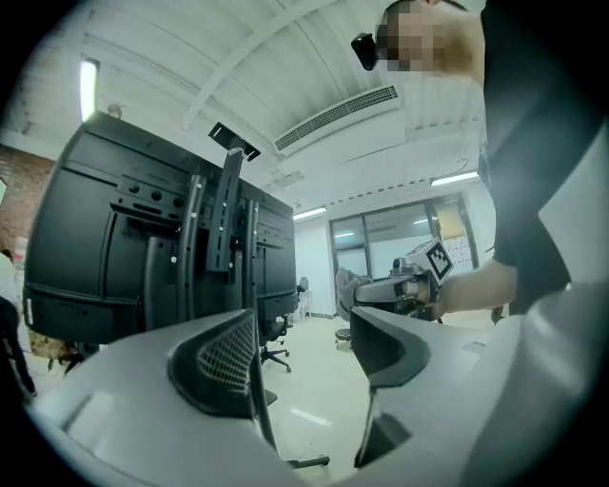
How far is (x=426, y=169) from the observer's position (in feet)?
7.123

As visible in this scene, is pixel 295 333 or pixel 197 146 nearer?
pixel 197 146

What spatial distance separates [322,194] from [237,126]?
2.270 m

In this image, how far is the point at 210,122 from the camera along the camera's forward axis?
1.240 metres

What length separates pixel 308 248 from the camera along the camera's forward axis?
13.537 feet

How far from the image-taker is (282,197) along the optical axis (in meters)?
3.238

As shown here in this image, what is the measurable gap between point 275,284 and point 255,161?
2071mm

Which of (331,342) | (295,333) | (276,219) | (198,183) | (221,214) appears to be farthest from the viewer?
(295,333)

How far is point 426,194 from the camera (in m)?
2.720

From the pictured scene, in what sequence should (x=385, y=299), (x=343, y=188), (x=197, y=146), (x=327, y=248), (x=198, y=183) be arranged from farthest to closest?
(x=327, y=248), (x=343, y=188), (x=197, y=146), (x=198, y=183), (x=385, y=299)

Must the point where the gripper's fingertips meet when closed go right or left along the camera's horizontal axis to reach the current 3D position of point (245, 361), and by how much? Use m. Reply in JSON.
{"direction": "left", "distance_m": 0.044}

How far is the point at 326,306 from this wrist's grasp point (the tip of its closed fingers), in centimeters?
386.8

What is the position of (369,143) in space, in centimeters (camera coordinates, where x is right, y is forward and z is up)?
(77.6, 141.7, 114.6)

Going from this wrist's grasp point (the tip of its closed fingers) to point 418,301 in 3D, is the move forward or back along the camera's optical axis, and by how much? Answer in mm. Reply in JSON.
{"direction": "forward", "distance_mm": 71}

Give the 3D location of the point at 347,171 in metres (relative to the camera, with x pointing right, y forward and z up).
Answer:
(0.816, 2.453, 1.273)

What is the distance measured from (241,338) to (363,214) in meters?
4.123

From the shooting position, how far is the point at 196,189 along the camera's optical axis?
1.128 feet

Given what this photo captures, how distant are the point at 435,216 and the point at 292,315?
4266 millimetres

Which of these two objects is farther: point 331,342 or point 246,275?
point 331,342

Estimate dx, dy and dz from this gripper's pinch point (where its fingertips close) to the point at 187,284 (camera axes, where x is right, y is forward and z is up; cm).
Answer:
(-29.4, 18.2, -5.7)

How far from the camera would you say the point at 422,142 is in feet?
4.499

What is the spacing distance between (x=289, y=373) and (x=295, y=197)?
325.7 cm

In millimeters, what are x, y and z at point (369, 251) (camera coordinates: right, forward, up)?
(1681, 3467, -287)

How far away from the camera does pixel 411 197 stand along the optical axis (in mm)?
2939

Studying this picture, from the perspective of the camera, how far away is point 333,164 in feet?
5.944

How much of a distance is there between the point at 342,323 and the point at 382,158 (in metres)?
3.483
